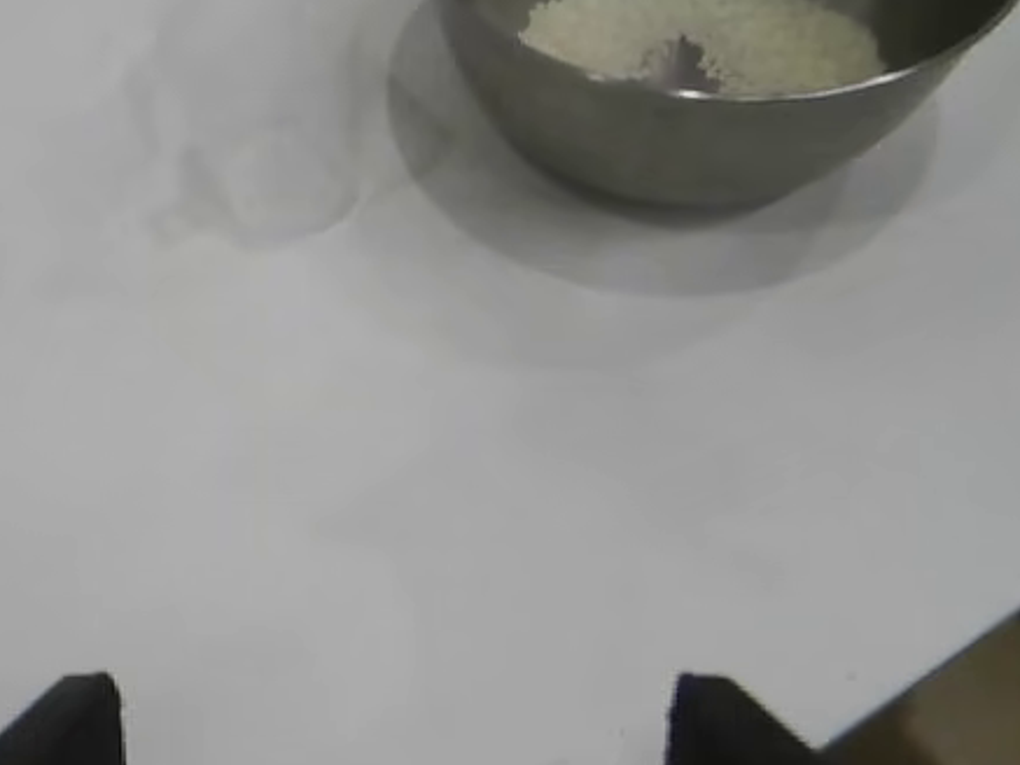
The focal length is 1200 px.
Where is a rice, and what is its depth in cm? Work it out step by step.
Position in the image: (766, 40)
Edge pixels: (530, 15), (878, 50)
Size in the image = sqrt((878 - 530)**2 + (50 - 15)**2) = 350 px
Real size ~ 13.8 cm
Depth = focal length * real size / size in the image = 1200 * 13.8 / 350 = 47.3 cm
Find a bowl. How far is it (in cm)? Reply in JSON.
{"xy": [647, 143], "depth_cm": 38.4}
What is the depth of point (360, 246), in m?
0.45
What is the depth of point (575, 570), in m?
0.38
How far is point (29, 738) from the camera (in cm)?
10.3
